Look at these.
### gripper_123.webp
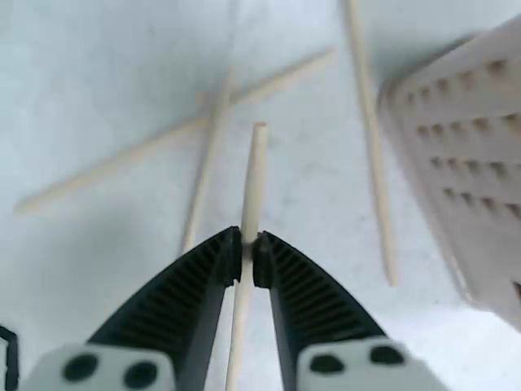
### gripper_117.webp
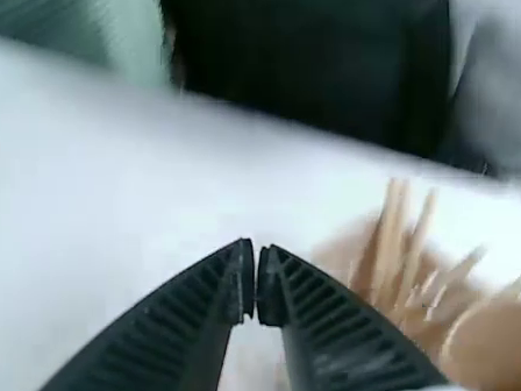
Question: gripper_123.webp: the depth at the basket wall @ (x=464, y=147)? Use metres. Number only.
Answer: 0.147

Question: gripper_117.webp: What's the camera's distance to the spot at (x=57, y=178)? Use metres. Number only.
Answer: 0.496

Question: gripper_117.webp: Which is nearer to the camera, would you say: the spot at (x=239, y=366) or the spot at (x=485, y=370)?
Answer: spot at (x=485, y=370)

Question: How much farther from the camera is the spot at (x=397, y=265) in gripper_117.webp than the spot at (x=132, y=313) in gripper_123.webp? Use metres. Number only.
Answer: 0.163

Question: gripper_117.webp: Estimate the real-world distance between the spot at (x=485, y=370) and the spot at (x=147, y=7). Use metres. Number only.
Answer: 1.147

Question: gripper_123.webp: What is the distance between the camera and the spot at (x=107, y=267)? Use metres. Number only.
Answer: 0.204

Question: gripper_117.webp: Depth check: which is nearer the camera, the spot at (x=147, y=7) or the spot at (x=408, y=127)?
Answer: spot at (x=408, y=127)

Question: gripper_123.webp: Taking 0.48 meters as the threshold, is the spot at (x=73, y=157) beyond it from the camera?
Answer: No

